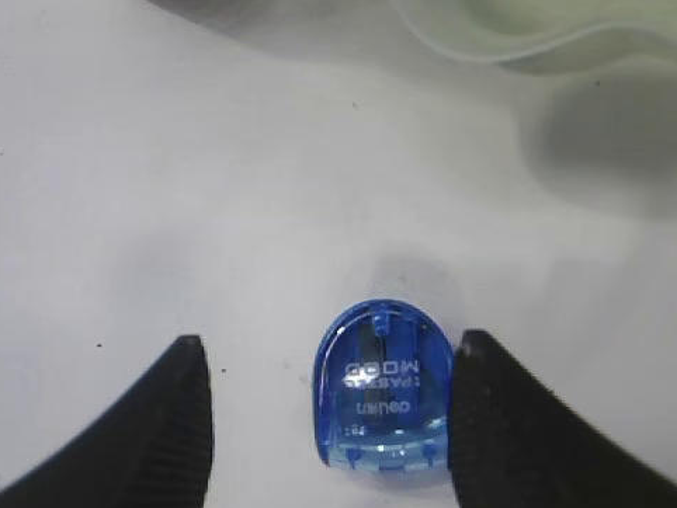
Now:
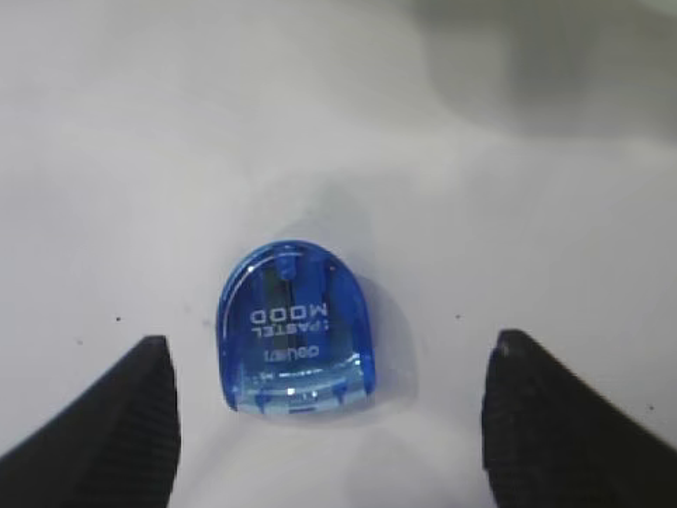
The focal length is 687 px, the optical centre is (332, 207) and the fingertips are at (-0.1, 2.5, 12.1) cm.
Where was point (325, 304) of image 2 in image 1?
[417, 361]
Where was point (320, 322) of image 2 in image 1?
[412, 378]
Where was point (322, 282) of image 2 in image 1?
[414, 342]
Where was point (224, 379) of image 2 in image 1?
[317, 431]
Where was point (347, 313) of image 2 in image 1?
[438, 375]
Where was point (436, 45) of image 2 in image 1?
[534, 133]
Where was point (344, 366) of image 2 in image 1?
[434, 428]
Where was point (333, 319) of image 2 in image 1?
[424, 378]
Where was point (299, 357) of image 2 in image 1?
[390, 411]
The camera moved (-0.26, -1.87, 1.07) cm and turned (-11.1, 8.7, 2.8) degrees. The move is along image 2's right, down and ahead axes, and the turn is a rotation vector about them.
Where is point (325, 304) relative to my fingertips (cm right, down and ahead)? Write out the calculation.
Same point in image 1: (417, 361)
Lens distortion: small
Corrected for the turn = (417, 361) rotated by (11.1, -8.7, -2.8) degrees = (315, 223)
Shift in y = 223 - 304 = -81 px
Pixels from centre = 223 - 207 = 16 px
Depth = (focal length * move down - pixels from centre * move ahead) / shift = (687 * (-1.87) - 16 * 1.07) / (-81) = (-1284.69 - 17.12) / (-81) = -1301.81 / (-81) = 16.1 cm
Right of the camera = (x - centre x) * depth / focal length = (325 - 332) * 16.1 / 687 = -0.2 cm
Down from the camera = (y - centre y) * depth / focal length = (304 - 207) * 16.1 / 687 = 2.3 cm
Offset = (right, down, depth) - fingertips = (-0.2, 2.3, 16.1) - (-0.1, 2.5, 12.1) = (-0.1, -0.2, 4.0) cm
Would closing now pinch that exact spot? no
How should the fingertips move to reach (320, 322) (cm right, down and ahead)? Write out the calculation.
Same point in image 1: (412, 378)
Lens distortion: small
Corrected for the turn = (412, 378) rotated by (11.1, -8.7, -2.8) degrees = (311, 239)
Shift in y = 239 - 322 = -83 px
Pixels from centre = 239 - 207 = 32 px
Depth = (focal length * move down - pixels from centre * move ahead) / shift = (687 * (-1.87) - 32 * 1.07) / (-83) = (-1284.69 - 34.24) / (-83) = -1318.93 / (-83) = 15.9 cm
Right of the camera = (x - centre x) * depth / focal length = (320 - 332) * 15.9 / 687 = -0.3 cm
Down from the camera = (y - centre y) * depth / focal length = (322 - 207) * 15.9 / 687 = 2.7 cm
Offset = (right, down, depth) - fingertips = (-0.3, 2.7, 15.9) - (-0.1, 2.5, 12.1) = (-0.2, 0.2, 3.8) cm
Would closing now pinch that exact spot? no
